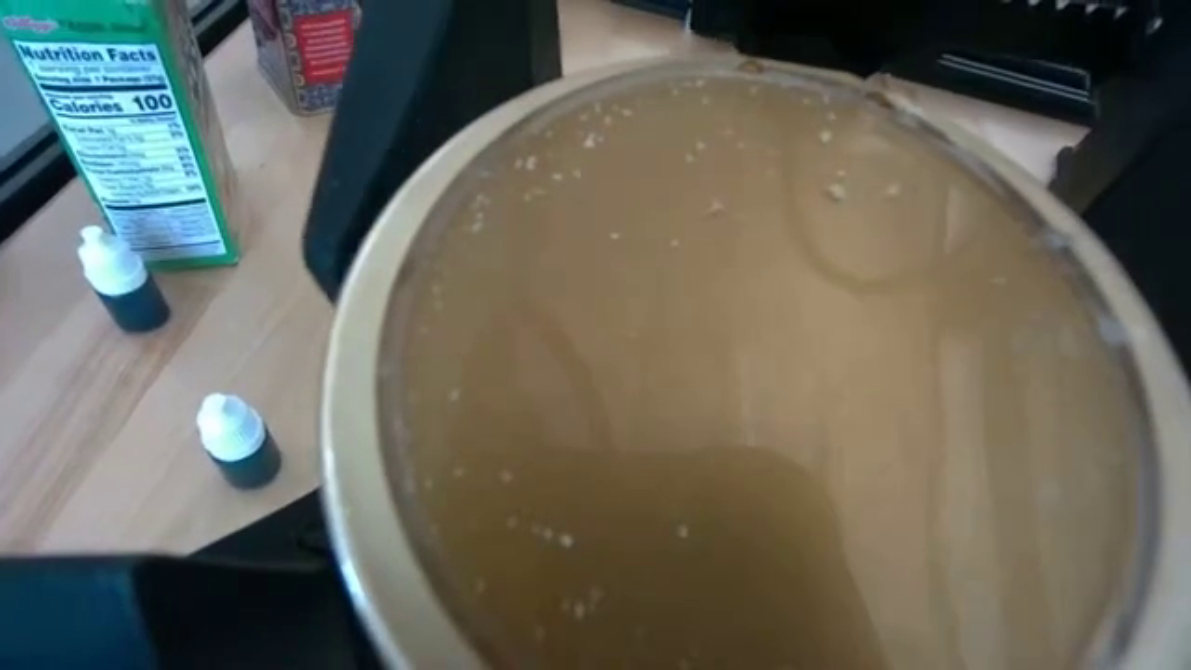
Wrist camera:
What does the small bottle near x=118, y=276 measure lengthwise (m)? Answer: 0.048 m
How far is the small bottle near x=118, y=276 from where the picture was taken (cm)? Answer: 22.3 cm
